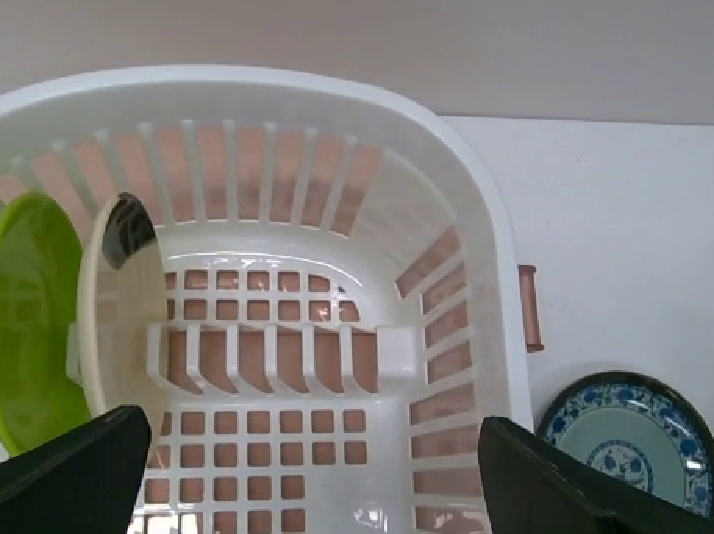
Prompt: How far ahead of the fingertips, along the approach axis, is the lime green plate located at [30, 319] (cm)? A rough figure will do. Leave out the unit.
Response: 13

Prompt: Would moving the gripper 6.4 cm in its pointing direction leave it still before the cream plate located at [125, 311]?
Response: Yes.

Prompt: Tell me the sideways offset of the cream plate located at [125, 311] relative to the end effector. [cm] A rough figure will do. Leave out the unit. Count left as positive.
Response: 11

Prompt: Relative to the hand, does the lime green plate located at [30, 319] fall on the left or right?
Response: left

